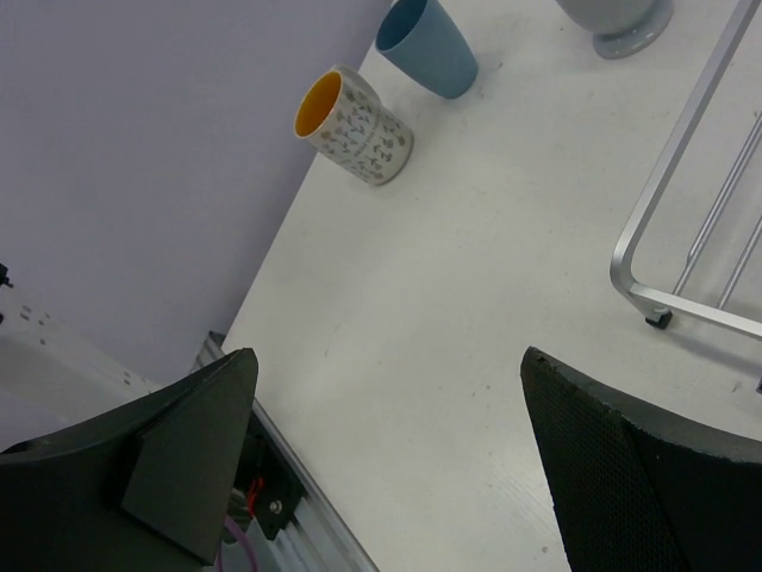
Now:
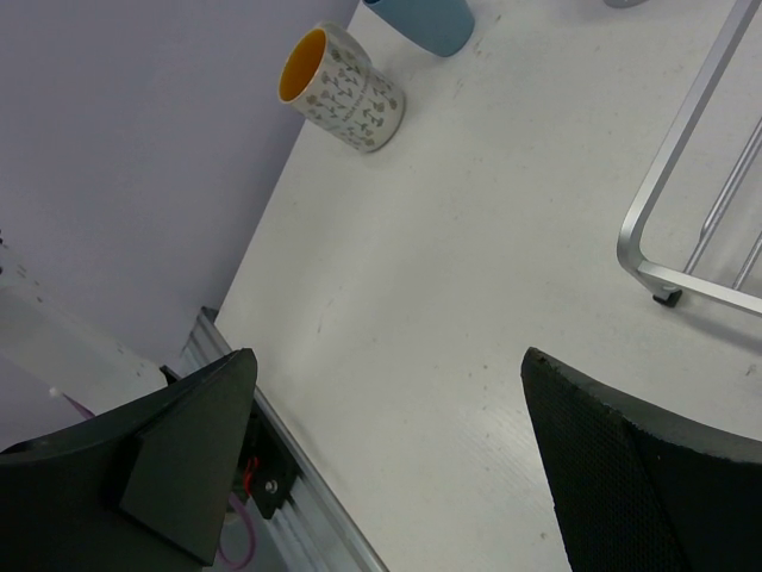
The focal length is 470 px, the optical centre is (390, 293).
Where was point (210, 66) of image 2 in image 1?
[228, 103]
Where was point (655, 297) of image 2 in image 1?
[647, 319]
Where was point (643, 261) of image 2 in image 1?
[634, 283]
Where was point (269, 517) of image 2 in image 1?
[272, 538]
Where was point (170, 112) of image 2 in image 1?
[189, 145]
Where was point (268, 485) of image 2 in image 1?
[272, 505]
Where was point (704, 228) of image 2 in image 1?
[689, 255]
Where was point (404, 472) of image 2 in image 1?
[408, 490]
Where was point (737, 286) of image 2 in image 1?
[721, 306]
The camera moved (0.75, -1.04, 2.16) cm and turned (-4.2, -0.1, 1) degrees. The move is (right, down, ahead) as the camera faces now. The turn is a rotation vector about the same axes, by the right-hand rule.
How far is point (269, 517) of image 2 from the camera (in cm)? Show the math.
Match in image 1: (272, 538)
Lens distortion: small
Corrected for the turn = (272, 538) rotated by (4.2, 0.1, -1) degrees = (281, 498)
Parallax in y = 498 - 517 = -19 px
Pixels from centre = 498 - 293 = 205 px
Depth = (focal length * move down - pixels from centre * move ahead) / parallax = (470 * (-1.04) - 205 * 2.16) / (-19) = (-488.8 - 442.8) / (-19) = -931.6 / (-19) = 49.0 cm
